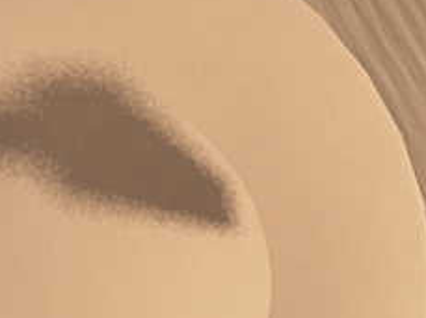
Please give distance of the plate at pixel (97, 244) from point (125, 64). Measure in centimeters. 6.4 cm
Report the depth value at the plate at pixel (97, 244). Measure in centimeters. 20.8 cm
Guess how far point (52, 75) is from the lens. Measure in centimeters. 20.8 cm
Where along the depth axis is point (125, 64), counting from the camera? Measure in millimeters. 201 mm
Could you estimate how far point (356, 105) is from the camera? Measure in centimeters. 17.4 cm
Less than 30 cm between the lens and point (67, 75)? yes
